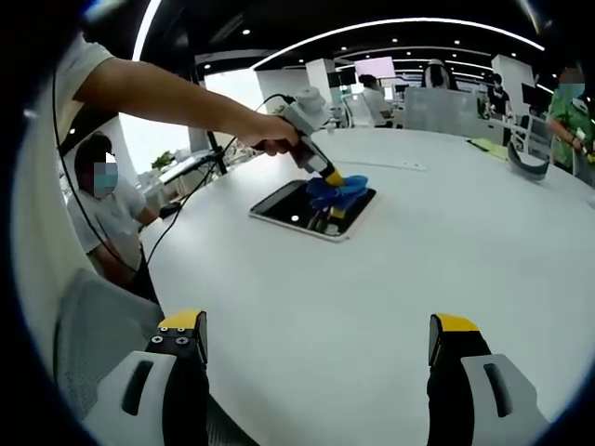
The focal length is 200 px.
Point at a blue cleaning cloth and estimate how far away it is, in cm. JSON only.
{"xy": [327, 195], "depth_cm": 35.6}
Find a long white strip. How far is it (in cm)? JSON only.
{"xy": [261, 62], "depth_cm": 392.3}
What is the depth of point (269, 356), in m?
0.158
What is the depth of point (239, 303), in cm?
22.1
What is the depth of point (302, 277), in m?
0.238
